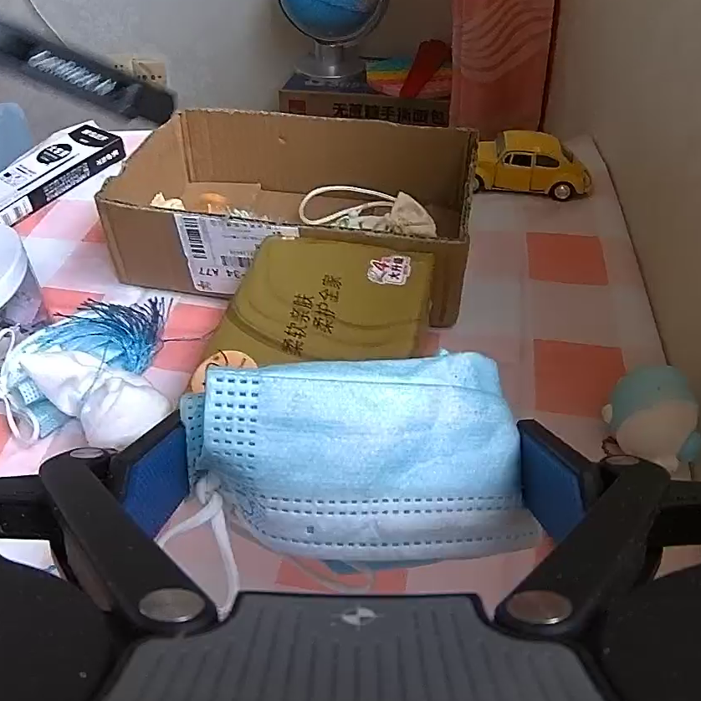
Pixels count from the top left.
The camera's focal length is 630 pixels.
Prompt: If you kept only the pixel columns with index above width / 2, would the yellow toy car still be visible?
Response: Yes

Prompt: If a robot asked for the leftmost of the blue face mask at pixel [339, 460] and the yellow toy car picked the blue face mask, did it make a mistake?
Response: No

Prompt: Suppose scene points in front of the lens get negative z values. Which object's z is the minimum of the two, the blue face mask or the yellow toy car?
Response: The yellow toy car

